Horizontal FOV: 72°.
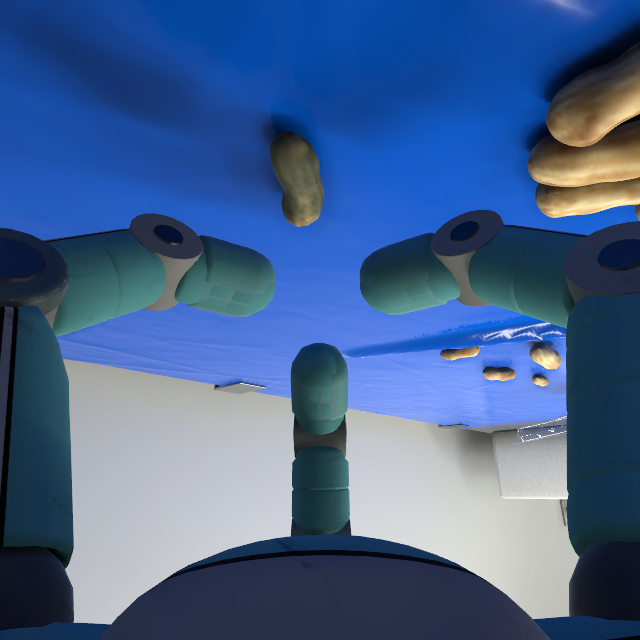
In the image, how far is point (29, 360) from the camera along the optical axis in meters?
0.074

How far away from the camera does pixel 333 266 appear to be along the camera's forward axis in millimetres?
245

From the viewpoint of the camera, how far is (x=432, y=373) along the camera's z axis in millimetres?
488

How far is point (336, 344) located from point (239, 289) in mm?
258

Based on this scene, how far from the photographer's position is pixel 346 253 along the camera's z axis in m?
0.232

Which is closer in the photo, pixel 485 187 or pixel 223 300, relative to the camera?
pixel 223 300

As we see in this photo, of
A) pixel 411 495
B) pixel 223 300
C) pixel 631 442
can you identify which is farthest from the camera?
pixel 411 495

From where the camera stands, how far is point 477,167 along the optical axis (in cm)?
17.0

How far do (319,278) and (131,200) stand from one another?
0.362 feet

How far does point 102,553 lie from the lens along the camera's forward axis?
1.482 ft

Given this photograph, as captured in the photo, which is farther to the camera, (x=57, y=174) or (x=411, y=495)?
(x=411, y=495)

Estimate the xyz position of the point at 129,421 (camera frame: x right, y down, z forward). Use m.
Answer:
(-0.217, 0.116, 0.505)

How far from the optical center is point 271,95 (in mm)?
137

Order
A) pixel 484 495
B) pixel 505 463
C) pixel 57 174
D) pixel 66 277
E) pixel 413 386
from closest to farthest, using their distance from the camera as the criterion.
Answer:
1. pixel 66 277
2. pixel 57 174
3. pixel 413 386
4. pixel 505 463
5. pixel 484 495

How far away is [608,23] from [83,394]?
51.2 cm

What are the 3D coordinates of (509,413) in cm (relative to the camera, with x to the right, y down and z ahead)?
(33.6, 16.6, 78.5)

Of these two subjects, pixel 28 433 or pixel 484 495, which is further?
pixel 484 495

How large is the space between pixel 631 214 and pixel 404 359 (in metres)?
0.256

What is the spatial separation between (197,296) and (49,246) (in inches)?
1.58

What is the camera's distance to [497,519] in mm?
1158

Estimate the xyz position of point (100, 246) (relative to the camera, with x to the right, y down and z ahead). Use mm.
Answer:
(-51, -17, 103)

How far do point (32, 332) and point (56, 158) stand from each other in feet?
0.371

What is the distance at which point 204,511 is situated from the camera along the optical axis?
54.7 centimetres
